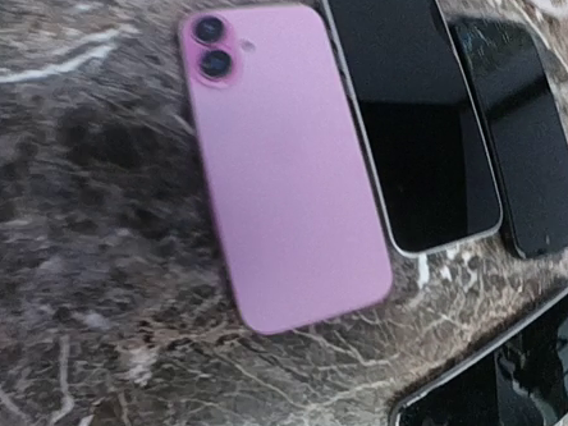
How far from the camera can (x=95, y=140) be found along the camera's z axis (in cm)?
17.3

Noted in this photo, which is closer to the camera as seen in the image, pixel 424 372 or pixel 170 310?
pixel 170 310

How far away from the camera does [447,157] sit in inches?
8.10

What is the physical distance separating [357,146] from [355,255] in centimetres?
4.9

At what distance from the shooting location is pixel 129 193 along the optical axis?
17.3 cm

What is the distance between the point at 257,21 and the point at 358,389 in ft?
0.57

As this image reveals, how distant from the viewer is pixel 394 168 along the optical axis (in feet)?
0.65

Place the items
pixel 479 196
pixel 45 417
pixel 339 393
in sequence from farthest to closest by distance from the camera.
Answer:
1. pixel 479 196
2. pixel 339 393
3. pixel 45 417

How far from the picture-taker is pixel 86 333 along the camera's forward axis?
16.0 centimetres

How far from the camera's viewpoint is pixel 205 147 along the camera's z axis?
17.7cm

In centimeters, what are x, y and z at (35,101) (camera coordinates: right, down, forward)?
(-10.9, -4.9, 16.8)

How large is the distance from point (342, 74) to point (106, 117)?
4.33 inches

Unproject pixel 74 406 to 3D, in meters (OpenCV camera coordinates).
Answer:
(-0.086, 0.078, 0.153)

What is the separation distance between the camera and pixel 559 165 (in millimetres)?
228

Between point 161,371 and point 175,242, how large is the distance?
0.174ft

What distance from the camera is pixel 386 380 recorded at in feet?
0.62

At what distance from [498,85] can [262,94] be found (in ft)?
0.45

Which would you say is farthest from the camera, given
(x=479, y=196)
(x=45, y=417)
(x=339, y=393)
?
(x=479, y=196)

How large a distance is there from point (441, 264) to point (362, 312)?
0.160ft

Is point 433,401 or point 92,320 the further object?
point 433,401

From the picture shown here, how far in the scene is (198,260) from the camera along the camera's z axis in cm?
17.6

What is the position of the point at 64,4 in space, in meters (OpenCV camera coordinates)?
(-0.106, -0.100, 0.177)

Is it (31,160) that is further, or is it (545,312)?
(545,312)
